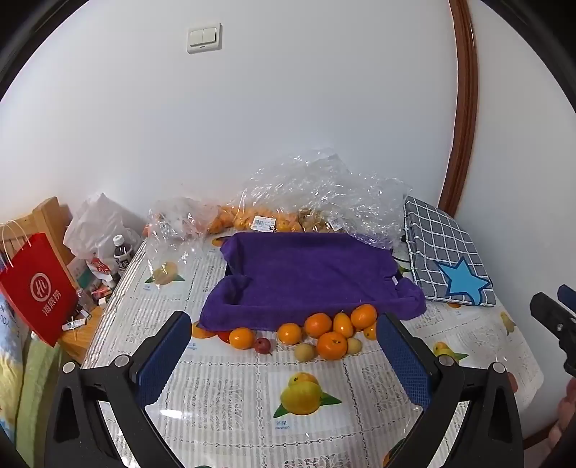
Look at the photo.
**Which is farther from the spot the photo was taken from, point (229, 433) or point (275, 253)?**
My answer is point (275, 253).

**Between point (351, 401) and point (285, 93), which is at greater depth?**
That's point (285, 93).

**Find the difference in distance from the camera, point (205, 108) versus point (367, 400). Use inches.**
Depth difference is 9.2 inches.

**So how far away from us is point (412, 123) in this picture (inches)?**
20.1 inches, roughly.

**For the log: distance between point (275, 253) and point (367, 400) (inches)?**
Somewhere around 13.4 inches.

